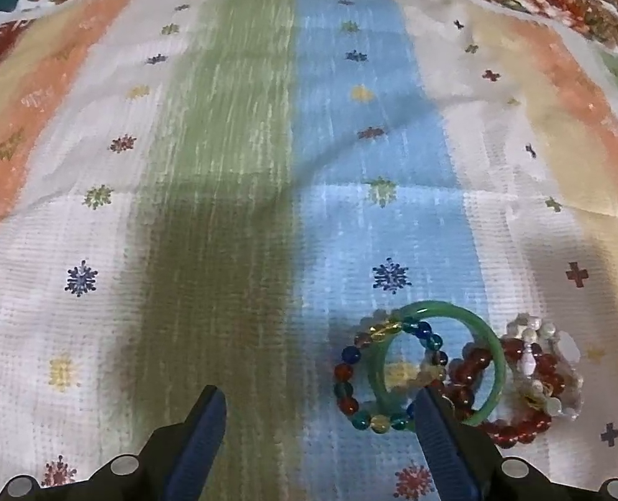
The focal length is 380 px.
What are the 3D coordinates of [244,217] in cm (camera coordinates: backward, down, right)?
(-23.3, -2.1, -3.9)

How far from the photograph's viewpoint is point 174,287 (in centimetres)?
20.6

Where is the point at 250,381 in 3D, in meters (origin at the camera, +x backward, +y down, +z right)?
(-0.183, 0.065, -0.030)

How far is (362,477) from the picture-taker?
6.35 inches

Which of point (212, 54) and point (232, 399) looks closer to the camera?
point (232, 399)

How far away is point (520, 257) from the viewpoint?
9.03 inches

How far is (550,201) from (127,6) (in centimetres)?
52.4

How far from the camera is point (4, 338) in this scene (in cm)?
17.7

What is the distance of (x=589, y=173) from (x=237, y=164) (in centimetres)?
31.1

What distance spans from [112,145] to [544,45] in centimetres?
56.1

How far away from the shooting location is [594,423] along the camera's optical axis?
6.84 inches

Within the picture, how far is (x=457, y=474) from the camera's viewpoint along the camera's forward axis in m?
0.073

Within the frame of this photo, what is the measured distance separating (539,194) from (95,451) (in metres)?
0.342

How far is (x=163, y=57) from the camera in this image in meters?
0.318

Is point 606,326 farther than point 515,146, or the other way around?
point 515,146

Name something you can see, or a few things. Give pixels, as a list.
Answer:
- dark red bead bracelet (502, 427)
- green bangle (443, 364)
- multicoloured bead bracelet (373, 380)

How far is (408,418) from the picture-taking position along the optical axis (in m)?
0.175

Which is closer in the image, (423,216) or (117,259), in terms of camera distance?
(117,259)
